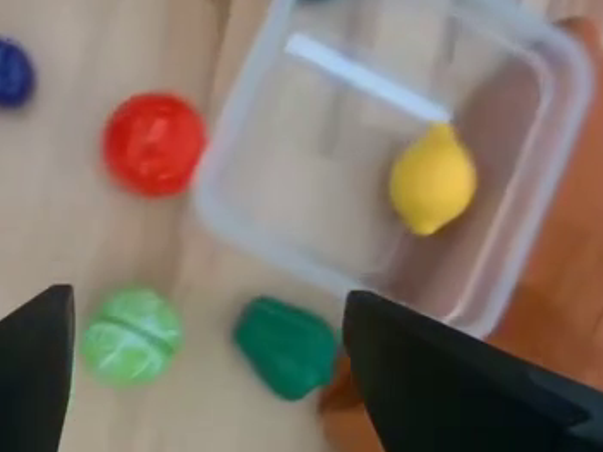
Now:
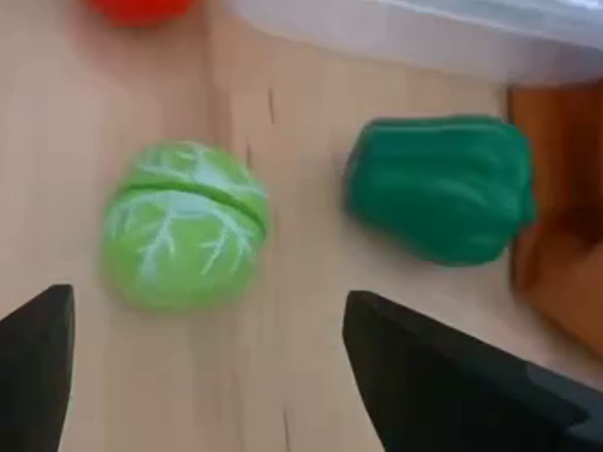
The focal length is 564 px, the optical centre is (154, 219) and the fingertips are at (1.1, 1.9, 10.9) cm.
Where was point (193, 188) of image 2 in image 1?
[139, 331]
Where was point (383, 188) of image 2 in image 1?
[252, 342]
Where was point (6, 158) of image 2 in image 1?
[37, 254]
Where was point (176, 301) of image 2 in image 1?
[113, 384]
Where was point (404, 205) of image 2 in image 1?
[259, 357]
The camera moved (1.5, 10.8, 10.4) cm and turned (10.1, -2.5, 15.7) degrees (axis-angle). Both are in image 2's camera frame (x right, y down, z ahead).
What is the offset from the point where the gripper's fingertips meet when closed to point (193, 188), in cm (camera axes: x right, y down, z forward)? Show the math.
Same point in image 1: (139, 331)
Lens distortion: small
Without the rotation = (139, 331) rotated by (-10.1, 2.5, -15.7) degrees = (210, 435)
Disparity in y = 435 − 188 = 247 px
Pixels from centre = 435 − 219 = 216 px
Depth = (focal length × move down − pixels from centre × move ahead) ÷ disparity = (564 × 10.8 − 216 × 10.4) ÷ 247 = (6091.2 − 2246.4) ÷ 247 = 3844.8 ÷ 247 = 15.6 cm
Right of the camera = (x − centre x) × depth ÷ focal length = (193 − 154) × 15.6 ÷ 564 = 1.1 cm
Down from the camera = (y − centre y) × depth ÷ focal length = (188 − 219) × 15.6 ÷ 564 = -0.9 cm
From the fingertips = (right, down, depth) − fingertips = (1.1, -0.9, 15.6) − (1.1, 1.9, 10.9) = (0.0, -2.8, 4.7) cm
Is that point where the fingertips would close? no
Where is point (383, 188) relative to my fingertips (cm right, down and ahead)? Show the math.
Same point in image 1: (252, 342)
Lens distortion: small
Without the rotation = (252, 342) rotated by (-10.1, 2.5, -15.7) degrees = (329, 415)
Disparity in y = 415 − 188 = 227 px
Pixels from centre = 415 − 219 = 196 px
Depth = (focal length × move down − pixels from centre × move ahead) ÷ disparity = (564 × 10.8 − 196 × 10.4) ÷ 227 = (6091.2 − 2038.4) ÷ 227 = 4052.8 ÷ 227 = 17.9 cm
Right of the camera = (x − centre x) × depth ÷ focal length = (383 − 154) × 17.9 ÷ 564 = 7.3 cm
Down from the camera = (y − centre y) × depth ÷ focal length = (188 − 219) × 17.9 ÷ 564 = -1.0 cm
From the fingertips = (right, down, depth) − fingertips = (7.3, -1.0, 17.9) − (1.1, 1.9, 10.9) = (6.2, -2.9, 7.0) cm
Is that point where the fingertips would close? no
